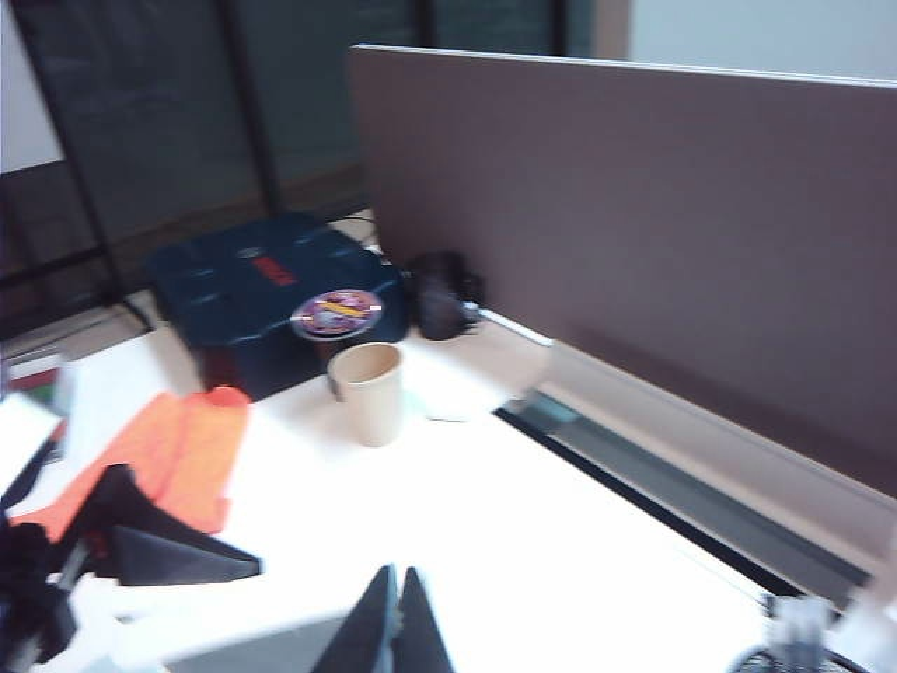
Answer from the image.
Ignore everything else; how wide is the paper cup at (366, 372)? In centimeters, please. about 6.3cm
Please estimate the real-world length of the paper cup at (366, 372), taking its longest visible dimension. In centimeters, please. about 10.7cm
What depth would a depth sensor at the camera report for the paper cup at (366, 372)? In centimeters, please. about 68.6cm
